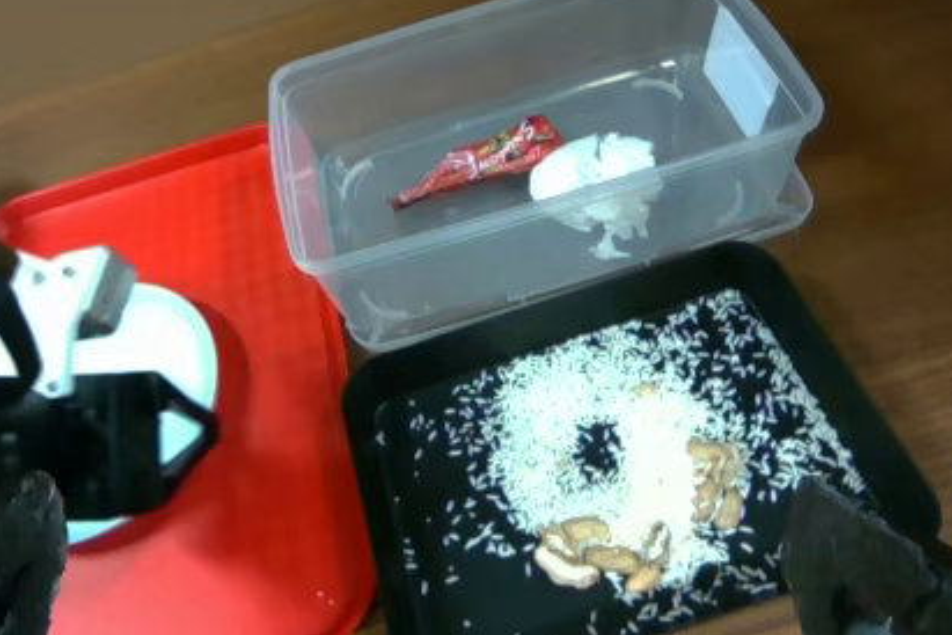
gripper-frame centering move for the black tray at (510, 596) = 0.044 m right / 0.266 m down
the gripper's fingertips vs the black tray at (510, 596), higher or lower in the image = higher
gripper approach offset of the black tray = 0.209 m
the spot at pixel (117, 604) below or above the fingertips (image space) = below
